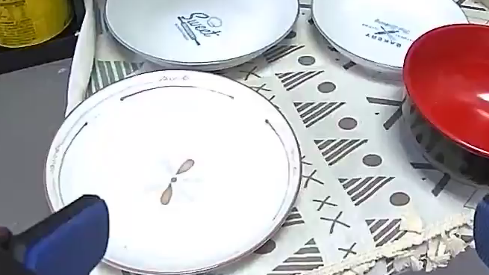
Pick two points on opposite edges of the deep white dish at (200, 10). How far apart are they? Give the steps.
Real span ≈ 19.7 cm
Opposite edges: (102, 10), (298, 10)
Span in the image = 298 - 102 = 196 px
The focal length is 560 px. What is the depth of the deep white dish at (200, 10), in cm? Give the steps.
Depth = focal length × real span / span in the image = 560 × 19.7 / 196 = 56.3 cm
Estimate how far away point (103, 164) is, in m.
0.416
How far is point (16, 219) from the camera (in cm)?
38.5
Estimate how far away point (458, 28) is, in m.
0.483
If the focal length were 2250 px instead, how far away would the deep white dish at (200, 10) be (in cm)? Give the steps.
Depth = focal length × real span / span in the image = 2250 × 19.7 / 196 = 226.1 cm
